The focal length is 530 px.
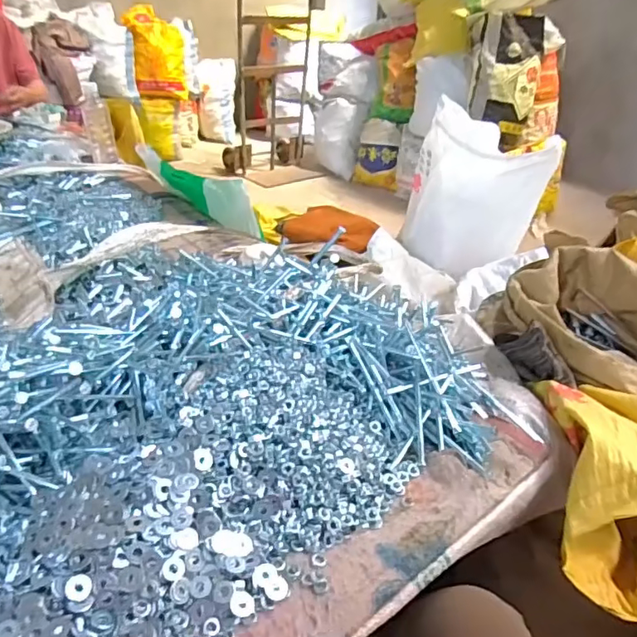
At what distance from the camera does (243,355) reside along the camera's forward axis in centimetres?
62.0

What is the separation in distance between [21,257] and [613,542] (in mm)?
1035

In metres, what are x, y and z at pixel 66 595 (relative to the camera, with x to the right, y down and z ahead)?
(-0.202, 0.223, 0.428)

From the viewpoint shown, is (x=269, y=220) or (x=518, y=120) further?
(x=518, y=120)

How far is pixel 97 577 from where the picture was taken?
439 mm

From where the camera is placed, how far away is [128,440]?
21.79 inches

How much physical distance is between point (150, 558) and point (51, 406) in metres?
0.202

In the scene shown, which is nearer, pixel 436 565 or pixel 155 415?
pixel 436 565

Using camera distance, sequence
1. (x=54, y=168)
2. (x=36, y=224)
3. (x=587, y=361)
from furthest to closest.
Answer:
(x=54, y=168) > (x=36, y=224) > (x=587, y=361)

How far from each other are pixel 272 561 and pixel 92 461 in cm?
20.2

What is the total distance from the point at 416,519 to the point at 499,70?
7.569 ft

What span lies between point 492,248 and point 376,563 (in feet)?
3.278

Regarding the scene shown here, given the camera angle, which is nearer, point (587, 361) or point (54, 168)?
point (587, 361)

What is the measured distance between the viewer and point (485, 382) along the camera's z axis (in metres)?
0.735

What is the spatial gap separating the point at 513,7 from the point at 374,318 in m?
2.229

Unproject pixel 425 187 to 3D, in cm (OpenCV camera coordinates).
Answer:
(28.9, -35.1, 143.0)

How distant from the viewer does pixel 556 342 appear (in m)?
0.754

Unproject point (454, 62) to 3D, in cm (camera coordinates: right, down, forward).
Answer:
(64.4, -120.8, 251.3)

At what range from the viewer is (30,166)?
1.331m

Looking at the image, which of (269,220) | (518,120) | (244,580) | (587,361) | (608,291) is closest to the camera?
(244,580)

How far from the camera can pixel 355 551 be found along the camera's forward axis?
1.630 ft

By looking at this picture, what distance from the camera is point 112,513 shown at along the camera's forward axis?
476 millimetres

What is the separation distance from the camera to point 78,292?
0.832 metres
